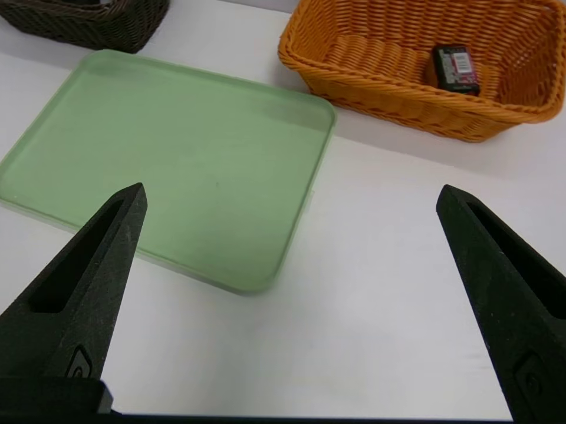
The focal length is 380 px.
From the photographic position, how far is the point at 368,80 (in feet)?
1.326

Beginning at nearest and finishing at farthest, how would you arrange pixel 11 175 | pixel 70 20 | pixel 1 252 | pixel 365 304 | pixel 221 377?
pixel 221 377 → pixel 365 304 → pixel 1 252 → pixel 11 175 → pixel 70 20

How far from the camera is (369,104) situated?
47.2 centimetres

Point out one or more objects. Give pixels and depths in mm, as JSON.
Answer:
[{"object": "packet", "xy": [456, 69], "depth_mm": 449}]

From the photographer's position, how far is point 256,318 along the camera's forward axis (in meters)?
0.378

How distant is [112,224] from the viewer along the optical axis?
96 millimetres

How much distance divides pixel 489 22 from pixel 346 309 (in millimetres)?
394

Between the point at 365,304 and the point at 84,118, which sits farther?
the point at 84,118

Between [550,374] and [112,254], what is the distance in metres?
0.095

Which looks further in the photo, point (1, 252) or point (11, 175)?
point (11, 175)

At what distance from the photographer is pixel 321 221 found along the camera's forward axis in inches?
16.79

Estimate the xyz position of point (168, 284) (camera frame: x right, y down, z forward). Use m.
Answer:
(-0.121, 0.076, 0.395)

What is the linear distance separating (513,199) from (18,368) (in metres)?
0.482

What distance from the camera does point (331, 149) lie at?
47.2 cm

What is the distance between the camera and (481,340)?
1.203 ft

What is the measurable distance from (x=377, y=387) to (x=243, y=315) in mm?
139

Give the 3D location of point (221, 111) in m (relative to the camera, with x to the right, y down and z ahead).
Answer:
(-0.082, -0.132, 0.500)

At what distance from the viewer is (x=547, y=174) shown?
451 mm
